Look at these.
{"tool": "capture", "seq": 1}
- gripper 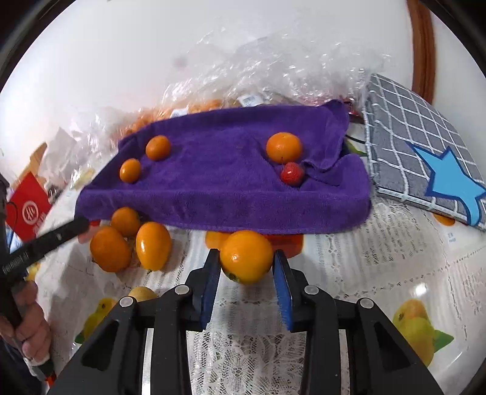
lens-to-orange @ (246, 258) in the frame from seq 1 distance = 10.4 cm.
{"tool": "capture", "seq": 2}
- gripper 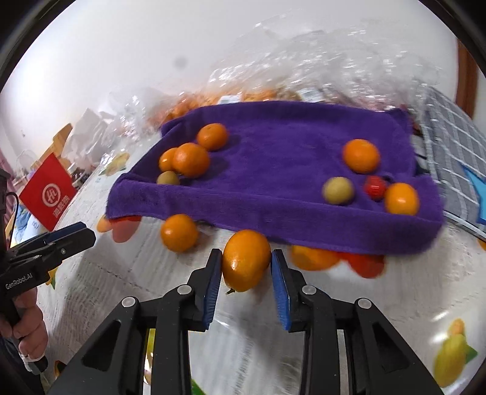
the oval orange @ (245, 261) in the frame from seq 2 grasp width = 2.9 cm.
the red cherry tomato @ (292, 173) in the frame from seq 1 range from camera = 16.7 cm.
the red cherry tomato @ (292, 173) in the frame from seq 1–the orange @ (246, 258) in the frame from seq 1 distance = 9.7 cm.
